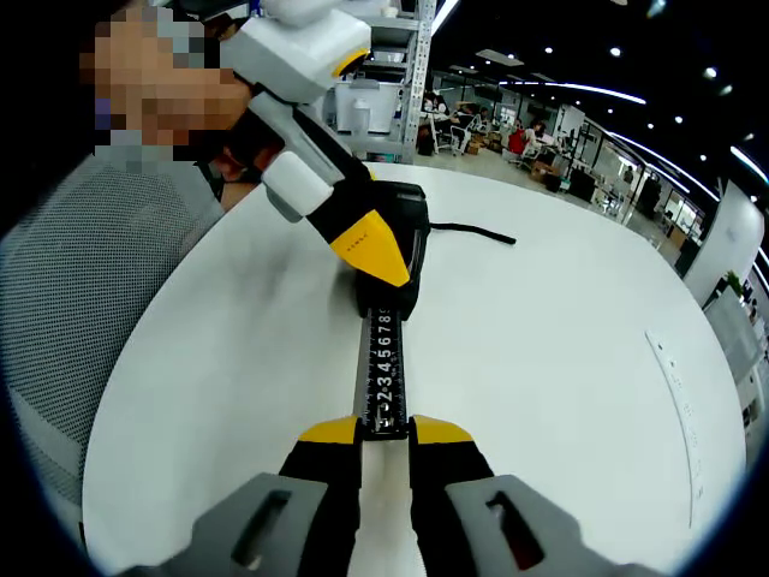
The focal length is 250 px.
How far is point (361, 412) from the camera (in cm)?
13.3
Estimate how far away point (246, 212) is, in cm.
29.8
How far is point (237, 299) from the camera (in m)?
0.18
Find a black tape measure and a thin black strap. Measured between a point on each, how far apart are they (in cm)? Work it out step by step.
Black tape measure: pixel (386, 420), depth ≈ 11.6 cm
Thin black strap: pixel (506, 239), depth ≈ 28.6 cm
Gap across the image ≈ 19.7 cm
Depth gap = 28.6 - 11.6 = 17.0 cm
Distance = √(gap across the image² + depth gap²) = √(19.7² + 17.0²) = 26.0 cm
